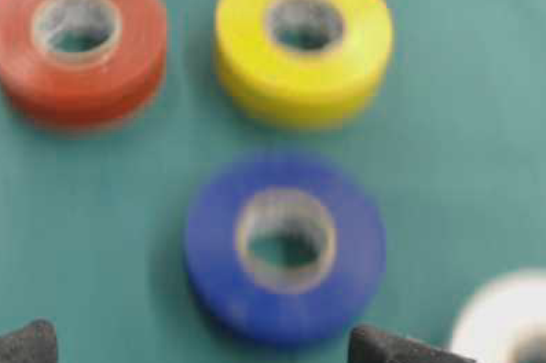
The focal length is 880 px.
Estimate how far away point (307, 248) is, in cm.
34.0
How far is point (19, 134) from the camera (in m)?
0.358
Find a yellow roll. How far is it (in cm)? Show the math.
Pixel: (303, 51)
Opposite edges: (217, 57), (388, 57)
Span in the image = 388 - 217 = 171 px
Physical span ≈ 7.0 cm
Distance = focal length · physical span / span in the image = 880 · 7.0 / 171 = 36.0 cm
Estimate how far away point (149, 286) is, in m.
0.332
